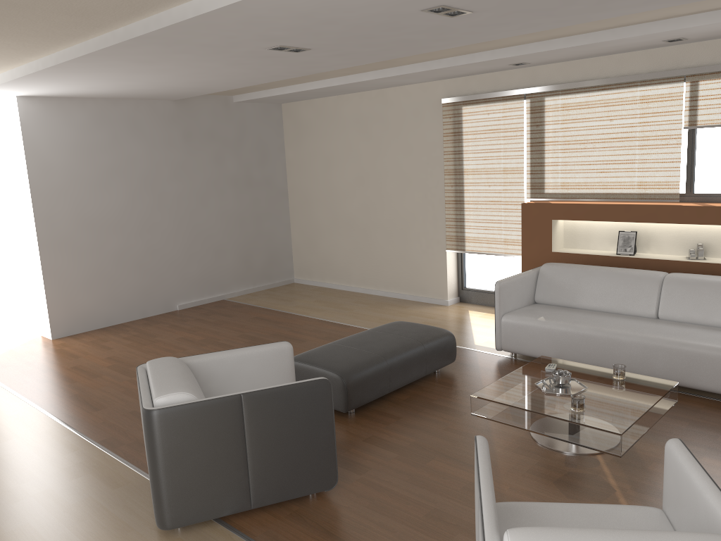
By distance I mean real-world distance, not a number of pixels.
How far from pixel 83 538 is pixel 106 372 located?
2.64 m

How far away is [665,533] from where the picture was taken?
1.69 metres

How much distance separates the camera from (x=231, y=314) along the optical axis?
7327 millimetres

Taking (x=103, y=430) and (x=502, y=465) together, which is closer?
(x=502, y=465)

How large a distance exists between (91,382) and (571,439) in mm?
3890

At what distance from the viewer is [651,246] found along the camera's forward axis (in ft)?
18.7

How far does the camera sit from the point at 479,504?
2038 mm

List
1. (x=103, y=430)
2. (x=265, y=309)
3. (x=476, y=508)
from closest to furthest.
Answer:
1. (x=476, y=508)
2. (x=103, y=430)
3. (x=265, y=309)

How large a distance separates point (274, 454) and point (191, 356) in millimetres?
859

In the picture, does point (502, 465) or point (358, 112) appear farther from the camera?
point (358, 112)

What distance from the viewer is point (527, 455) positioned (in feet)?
11.8

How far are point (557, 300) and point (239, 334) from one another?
316 centimetres

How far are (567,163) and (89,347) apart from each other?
16.5 feet

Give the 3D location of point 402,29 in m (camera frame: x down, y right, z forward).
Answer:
(-1.51, 0.26, 3.91)

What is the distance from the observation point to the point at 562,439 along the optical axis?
3390 millimetres

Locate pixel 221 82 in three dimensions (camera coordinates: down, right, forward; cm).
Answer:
(-180, -133, 596)

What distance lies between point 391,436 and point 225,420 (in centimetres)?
132

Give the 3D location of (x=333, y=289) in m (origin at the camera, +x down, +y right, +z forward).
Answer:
(0.26, -0.36, 8.39)

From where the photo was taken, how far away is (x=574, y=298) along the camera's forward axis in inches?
211

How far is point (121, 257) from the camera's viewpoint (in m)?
7.12

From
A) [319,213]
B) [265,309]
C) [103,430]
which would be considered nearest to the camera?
[103,430]

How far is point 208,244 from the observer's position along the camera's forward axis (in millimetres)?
7933

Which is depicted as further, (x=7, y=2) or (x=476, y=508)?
(x=7, y=2)
